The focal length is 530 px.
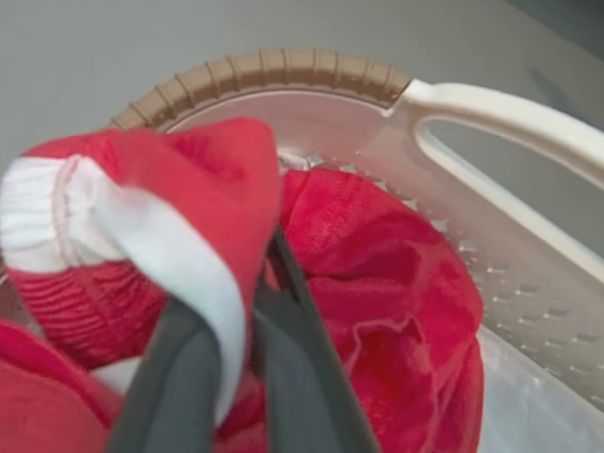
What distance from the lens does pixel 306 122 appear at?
0.200 m

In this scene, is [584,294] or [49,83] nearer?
[584,294]

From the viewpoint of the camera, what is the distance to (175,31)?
345mm

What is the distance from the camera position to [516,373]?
224 millimetres

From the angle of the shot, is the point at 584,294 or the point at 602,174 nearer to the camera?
the point at 602,174

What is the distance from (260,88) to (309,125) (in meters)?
0.024

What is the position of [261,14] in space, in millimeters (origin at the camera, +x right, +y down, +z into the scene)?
(-27, -145, 361)

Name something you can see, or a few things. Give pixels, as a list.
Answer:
- clothing [375, 290]

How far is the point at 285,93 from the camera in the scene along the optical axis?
0.622 feet

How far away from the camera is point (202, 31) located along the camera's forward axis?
34.9 centimetres

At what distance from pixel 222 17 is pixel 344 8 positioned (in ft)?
0.281

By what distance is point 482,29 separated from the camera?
0.389 meters

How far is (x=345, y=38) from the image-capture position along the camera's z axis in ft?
1.206

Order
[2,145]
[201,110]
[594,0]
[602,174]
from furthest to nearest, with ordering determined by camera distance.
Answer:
[594,0], [2,145], [201,110], [602,174]

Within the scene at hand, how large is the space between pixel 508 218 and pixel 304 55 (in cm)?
8.9

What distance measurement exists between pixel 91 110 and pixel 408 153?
21.8 centimetres

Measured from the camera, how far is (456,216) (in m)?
0.204

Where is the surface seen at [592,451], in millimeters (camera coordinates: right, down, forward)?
(105, 82, 201)
